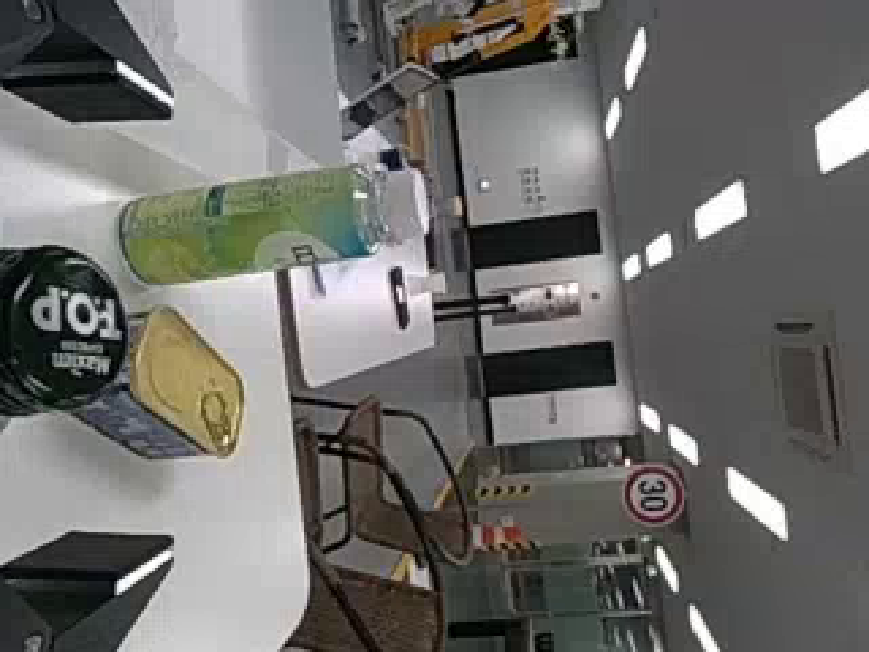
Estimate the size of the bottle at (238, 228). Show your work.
True size ≈ 18.1 cm
Opposite edges: (124, 246), (427, 200)
Size in pixels = √((427 - 124)² + (246 - 200)²) = 306 px
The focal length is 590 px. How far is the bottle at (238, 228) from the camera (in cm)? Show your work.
Distance from the camera = focal length × true size / size in pixels = 590 × 18.1 / 306 = 34.9 cm
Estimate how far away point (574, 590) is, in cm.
1046.6
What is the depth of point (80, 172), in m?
0.324
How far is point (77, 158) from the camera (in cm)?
32.4
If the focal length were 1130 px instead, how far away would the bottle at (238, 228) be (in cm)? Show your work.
Distance from the camera = focal length × true size / size in pixels = 1130 × 18.1 / 306 = 66.8 cm
